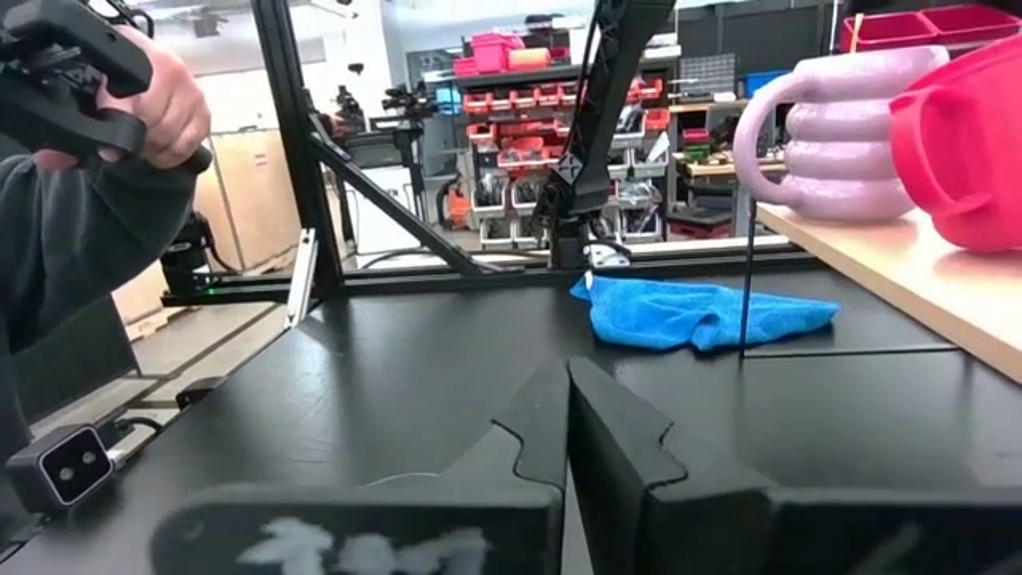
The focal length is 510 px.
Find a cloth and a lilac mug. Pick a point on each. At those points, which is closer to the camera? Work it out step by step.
Cloth: pixel (658, 317), depth ≈ 54.9 cm
Lilac mug: pixel (839, 186), depth ≈ 33.3 cm
Comparison: 33.3 < 54.9
Closer to the camera: lilac mug
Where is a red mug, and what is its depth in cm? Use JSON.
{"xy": [955, 112], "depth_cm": 23.6}
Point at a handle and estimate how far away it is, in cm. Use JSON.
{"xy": [911, 149], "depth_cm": 24.6}
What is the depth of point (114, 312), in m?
2.637
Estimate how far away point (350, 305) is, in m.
0.733
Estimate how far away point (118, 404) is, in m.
2.356
